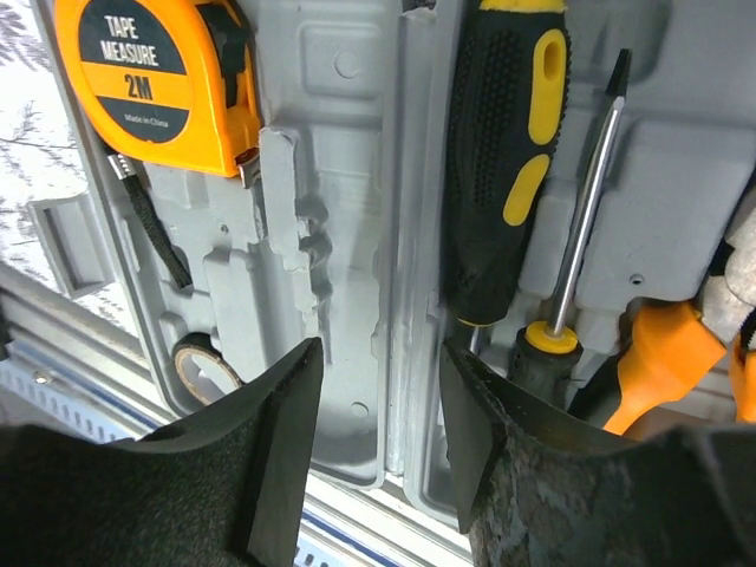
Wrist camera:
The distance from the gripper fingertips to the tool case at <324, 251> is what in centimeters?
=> 3.9
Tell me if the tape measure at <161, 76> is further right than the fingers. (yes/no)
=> No
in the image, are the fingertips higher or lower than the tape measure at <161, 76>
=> Lower
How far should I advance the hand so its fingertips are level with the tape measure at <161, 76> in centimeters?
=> 5.0
